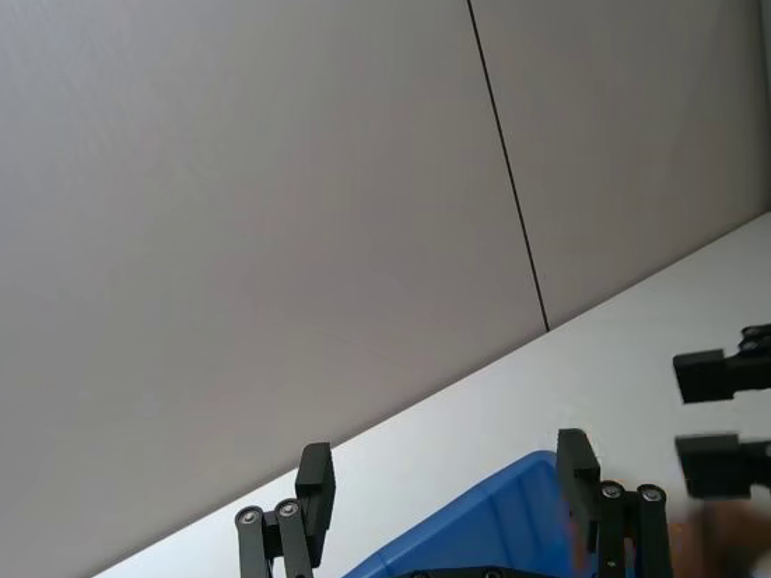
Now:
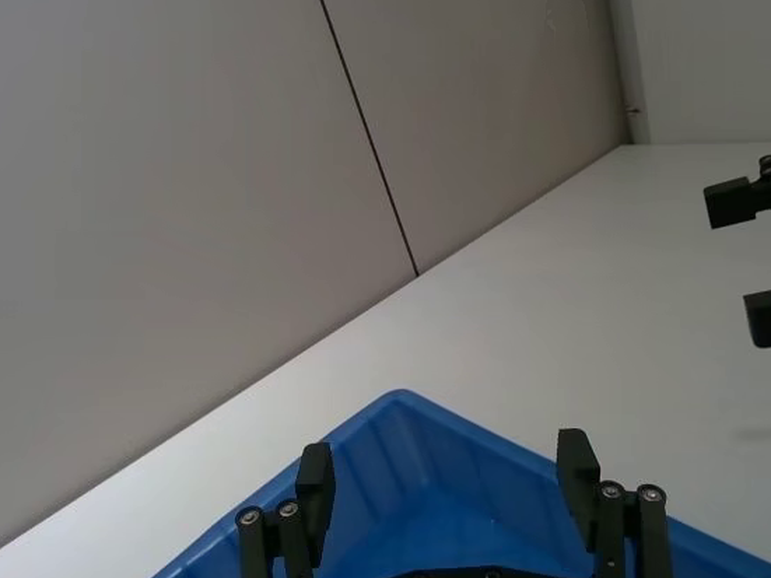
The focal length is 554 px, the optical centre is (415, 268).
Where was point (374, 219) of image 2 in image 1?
[512, 272]
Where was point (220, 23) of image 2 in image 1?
[395, 89]
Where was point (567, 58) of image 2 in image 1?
[717, 122]
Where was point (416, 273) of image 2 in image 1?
[546, 328]
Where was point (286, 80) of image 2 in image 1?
[446, 140]
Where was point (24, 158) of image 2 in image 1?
[228, 202]
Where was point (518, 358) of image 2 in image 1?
[655, 431]
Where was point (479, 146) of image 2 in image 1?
[619, 207]
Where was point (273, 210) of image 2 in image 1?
[422, 258]
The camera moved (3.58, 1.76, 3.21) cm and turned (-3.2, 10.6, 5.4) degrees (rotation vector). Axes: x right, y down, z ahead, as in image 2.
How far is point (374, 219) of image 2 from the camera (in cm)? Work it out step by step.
Same point in image 1: (512, 272)
Lens distortion: small
Without the rotation = (512, 272) rotated by (3.2, -10.6, -5.4) degrees = (407, 237)
Shift in x = 407 - 374 = 33 px
Pixels from centre = 407 - 415 = -8 px
Depth = (focal length * move right - pixels from centre * move ahead) / shift = (554 * 3.58 - (-8) * 3.21) / 33 = (1983.32 - (-25.68)) / 33 = 2009 / 33 = 60.9 cm
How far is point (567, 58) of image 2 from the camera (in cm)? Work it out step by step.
Same point in image 1: (717, 122)
Lens distortion: small
Without the rotation = (717, 122) rotated by (3.2, -10.6, -5.4) degrees = (584, 79)
Shift in y = 79 - 58 = 21 px
Pixels from centre = 79 - 268 = -189 px
Depth = (focal length * move down - pixels from centre * move ahead) / shift = (554 * 1.76 - (-189) * 3.21) / 21 = (975.04 - (-606.69)) / 21 = 1581.73 / 21 = 75.3 cm
